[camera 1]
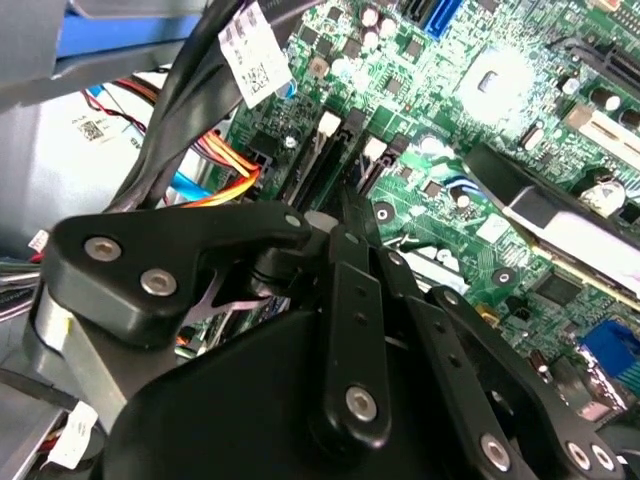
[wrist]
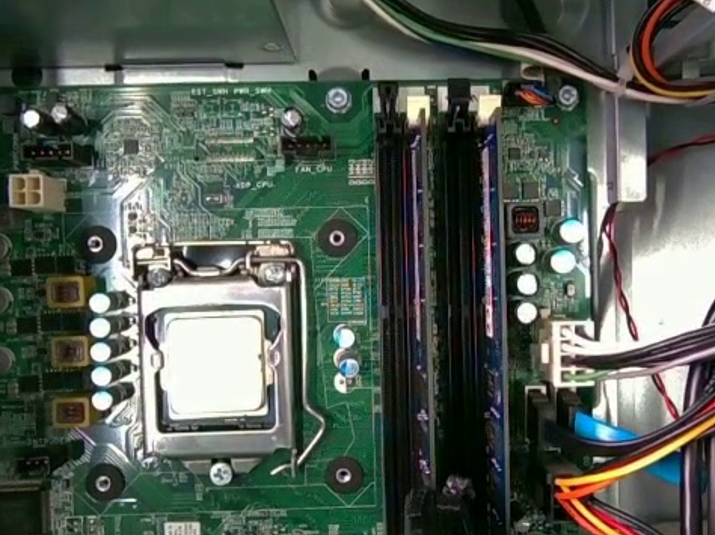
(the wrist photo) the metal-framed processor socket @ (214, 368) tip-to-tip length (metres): 0.067
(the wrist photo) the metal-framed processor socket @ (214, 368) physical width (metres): 0.048
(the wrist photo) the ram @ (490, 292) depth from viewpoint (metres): 0.172
